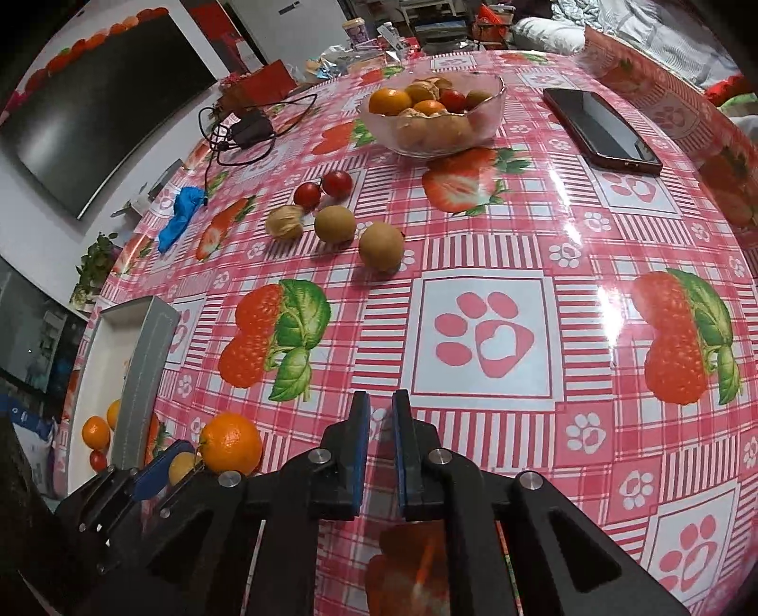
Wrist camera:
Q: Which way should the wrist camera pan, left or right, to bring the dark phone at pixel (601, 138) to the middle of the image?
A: Right.
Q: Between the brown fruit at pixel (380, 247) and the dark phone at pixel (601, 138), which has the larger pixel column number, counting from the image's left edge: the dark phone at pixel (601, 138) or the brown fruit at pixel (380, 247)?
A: The dark phone.
